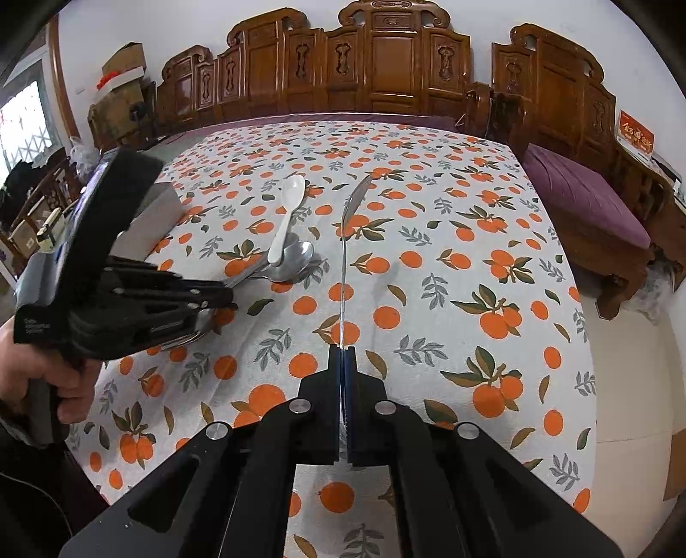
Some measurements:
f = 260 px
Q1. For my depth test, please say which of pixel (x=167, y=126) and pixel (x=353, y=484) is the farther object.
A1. pixel (x=167, y=126)

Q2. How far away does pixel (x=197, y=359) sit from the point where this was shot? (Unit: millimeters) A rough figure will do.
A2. 190 mm

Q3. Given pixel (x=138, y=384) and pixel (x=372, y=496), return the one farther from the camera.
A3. pixel (x=138, y=384)

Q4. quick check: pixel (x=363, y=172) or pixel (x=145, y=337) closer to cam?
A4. pixel (x=145, y=337)

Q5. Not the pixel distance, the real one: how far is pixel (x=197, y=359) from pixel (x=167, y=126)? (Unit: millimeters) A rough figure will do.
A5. 2153 mm

